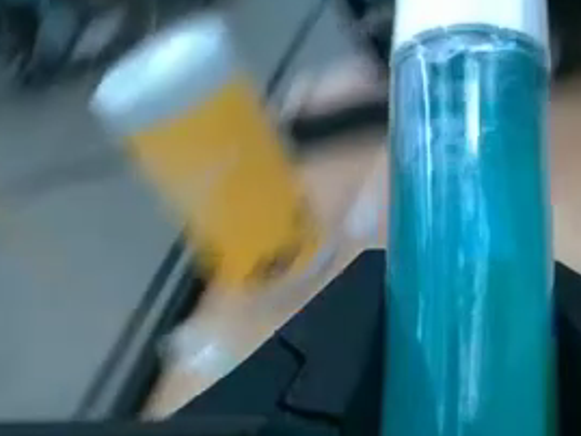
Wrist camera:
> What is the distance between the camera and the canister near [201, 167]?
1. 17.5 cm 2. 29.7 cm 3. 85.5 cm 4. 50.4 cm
4
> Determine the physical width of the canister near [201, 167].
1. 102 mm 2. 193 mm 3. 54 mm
1
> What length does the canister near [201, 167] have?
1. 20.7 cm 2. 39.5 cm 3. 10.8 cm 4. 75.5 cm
1
